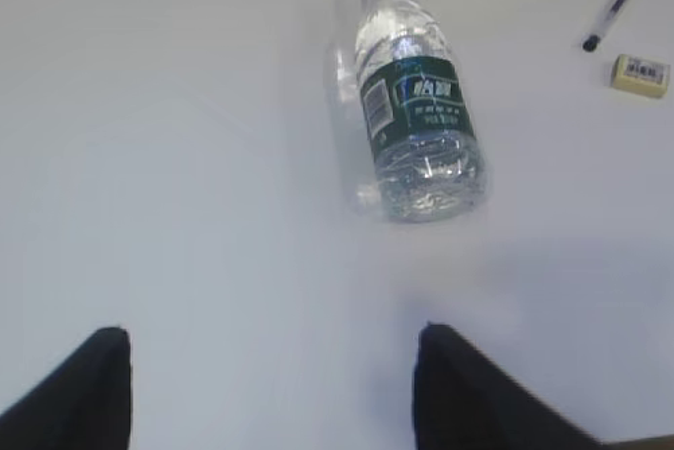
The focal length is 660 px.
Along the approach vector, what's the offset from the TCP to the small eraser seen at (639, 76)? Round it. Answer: roughly 33 centimeters
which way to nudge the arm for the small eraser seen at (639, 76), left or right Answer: right
